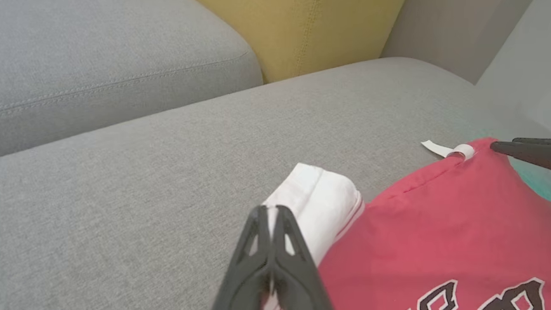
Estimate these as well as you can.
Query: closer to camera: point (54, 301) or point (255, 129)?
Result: Point (54, 301)
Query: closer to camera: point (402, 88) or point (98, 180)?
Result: Point (98, 180)
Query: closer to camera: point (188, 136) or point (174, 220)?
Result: Point (174, 220)
